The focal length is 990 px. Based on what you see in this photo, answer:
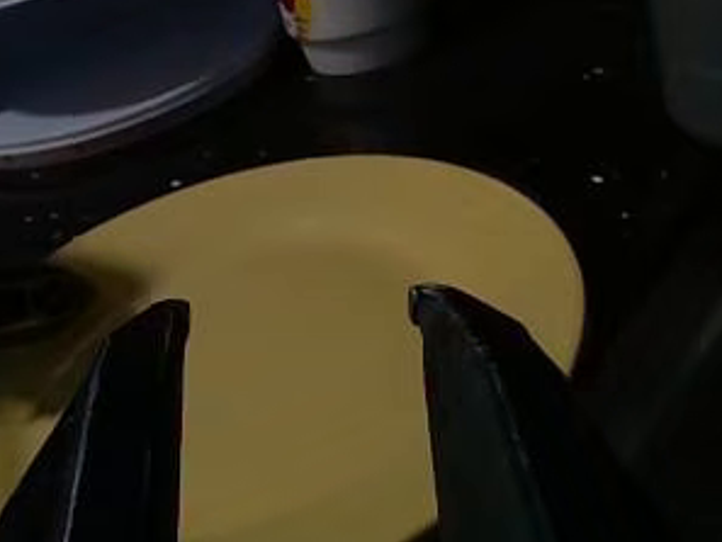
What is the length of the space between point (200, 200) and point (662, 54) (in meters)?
0.187

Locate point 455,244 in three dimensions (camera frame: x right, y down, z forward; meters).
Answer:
(0.030, -0.010, 0.332)

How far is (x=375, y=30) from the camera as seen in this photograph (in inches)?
19.74

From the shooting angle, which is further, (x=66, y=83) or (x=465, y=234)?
(x=66, y=83)

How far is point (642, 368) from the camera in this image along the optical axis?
12.47 inches

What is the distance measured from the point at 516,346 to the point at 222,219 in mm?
301

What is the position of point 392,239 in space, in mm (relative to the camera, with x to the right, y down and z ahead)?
(10, -12, 350)

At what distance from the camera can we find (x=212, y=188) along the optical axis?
0.400m

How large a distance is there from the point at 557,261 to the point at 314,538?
112 mm

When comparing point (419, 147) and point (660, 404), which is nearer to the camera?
point (660, 404)

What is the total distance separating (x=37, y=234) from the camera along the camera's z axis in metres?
0.451

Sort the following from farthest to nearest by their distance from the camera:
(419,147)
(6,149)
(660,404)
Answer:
(6,149), (419,147), (660,404)

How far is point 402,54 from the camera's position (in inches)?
20.26

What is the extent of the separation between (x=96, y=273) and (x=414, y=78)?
204mm

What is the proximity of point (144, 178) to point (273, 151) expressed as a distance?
6.8 cm

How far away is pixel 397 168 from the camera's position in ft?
1.228

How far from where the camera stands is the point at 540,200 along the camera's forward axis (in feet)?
1.223

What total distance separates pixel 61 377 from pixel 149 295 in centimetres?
4.9

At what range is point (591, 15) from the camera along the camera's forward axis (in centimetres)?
50.1

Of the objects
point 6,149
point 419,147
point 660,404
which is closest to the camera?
point 660,404

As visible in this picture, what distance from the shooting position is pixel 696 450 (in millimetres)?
325

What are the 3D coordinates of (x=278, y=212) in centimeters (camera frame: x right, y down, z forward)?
(-3.3, -2.3, 38.0)

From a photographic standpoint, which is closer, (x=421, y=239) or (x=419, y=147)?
(x=421, y=239)
